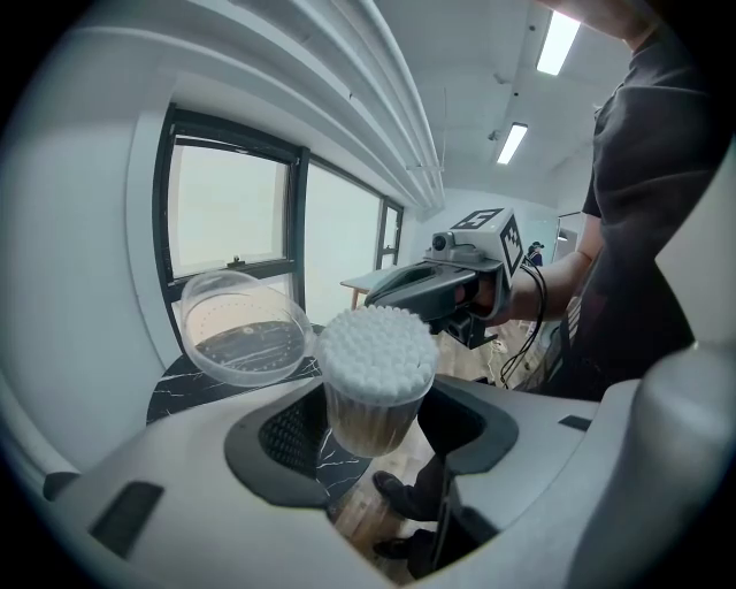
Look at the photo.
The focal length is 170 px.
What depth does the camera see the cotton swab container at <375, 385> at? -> The depth of the cotton swab container at <375, 385> is 0.06 m.
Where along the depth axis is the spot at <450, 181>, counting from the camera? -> Measured from the camera, the spot at <450, 181> is 3.24 m away.
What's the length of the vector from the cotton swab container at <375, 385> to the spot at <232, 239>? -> The cotton swab container at <375, 385> and the spot at <232, 239> sit about 1.19 m from each other.
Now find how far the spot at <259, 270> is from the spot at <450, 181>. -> The real-world distance between the spot at <450, 181> and the spot at <259, 270> is approximately 4.07 m.
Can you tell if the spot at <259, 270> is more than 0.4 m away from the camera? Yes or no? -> yes
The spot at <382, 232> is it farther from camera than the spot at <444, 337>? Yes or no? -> yes
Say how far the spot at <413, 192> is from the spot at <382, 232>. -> The spot at <382, 232> lies at a distance from the spot at <413, 192> of about 0.93 m.
